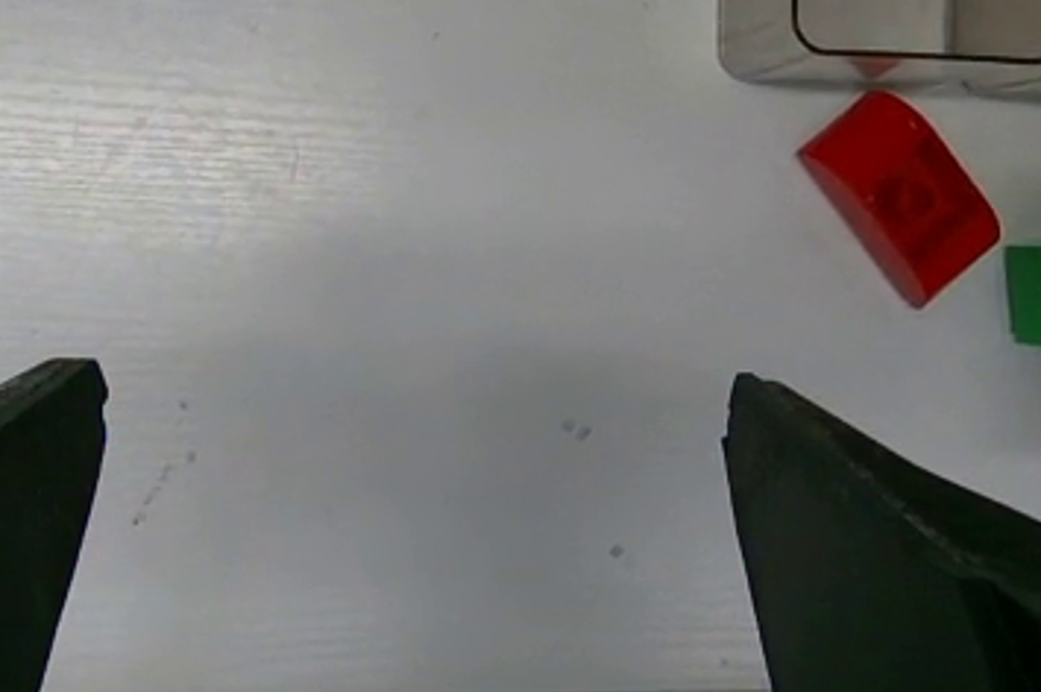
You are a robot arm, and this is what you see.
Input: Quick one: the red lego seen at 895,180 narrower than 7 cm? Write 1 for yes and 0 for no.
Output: 1
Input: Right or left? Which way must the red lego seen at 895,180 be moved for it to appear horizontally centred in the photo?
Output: Left
